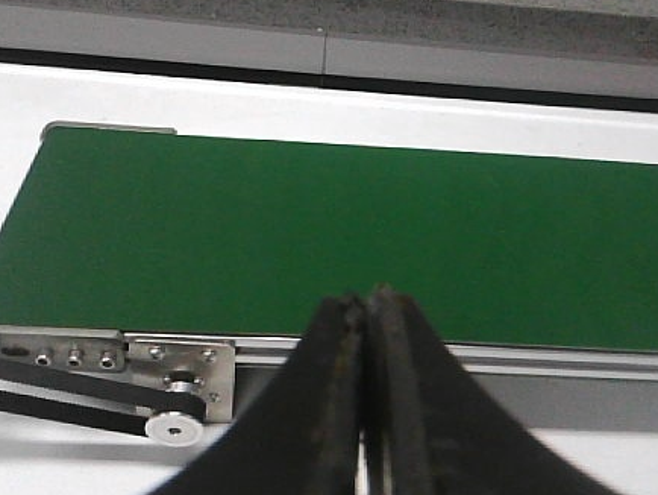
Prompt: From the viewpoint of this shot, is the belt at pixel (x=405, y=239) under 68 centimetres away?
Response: Yes.

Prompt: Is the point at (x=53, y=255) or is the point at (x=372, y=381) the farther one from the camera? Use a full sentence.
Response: Given the point at (x=53, y=255) and the point at (x=372, y=381), the farther one from the lens is the point at (x=53, y=255).

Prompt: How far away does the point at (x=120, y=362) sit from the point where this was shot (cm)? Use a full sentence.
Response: The distance from the camera to the point at (x=120, y=362) comes out to 36.3 centimetres.

